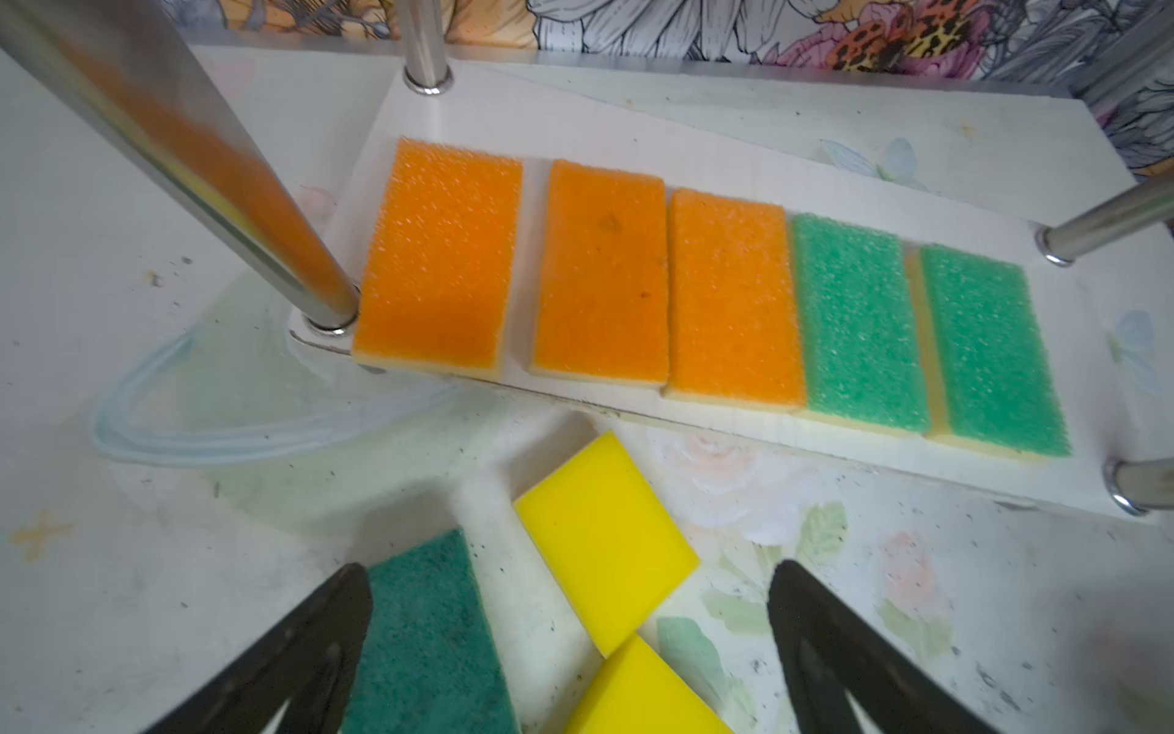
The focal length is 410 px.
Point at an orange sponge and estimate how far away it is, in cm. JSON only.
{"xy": [442, 243], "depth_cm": 20.5}
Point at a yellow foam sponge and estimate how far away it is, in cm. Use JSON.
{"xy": [617, 554], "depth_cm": 22.4}
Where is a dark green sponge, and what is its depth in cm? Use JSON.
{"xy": [430, 681], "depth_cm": 18.5}
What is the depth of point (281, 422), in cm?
24.7
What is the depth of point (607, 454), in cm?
24.0
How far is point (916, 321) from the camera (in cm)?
24.8
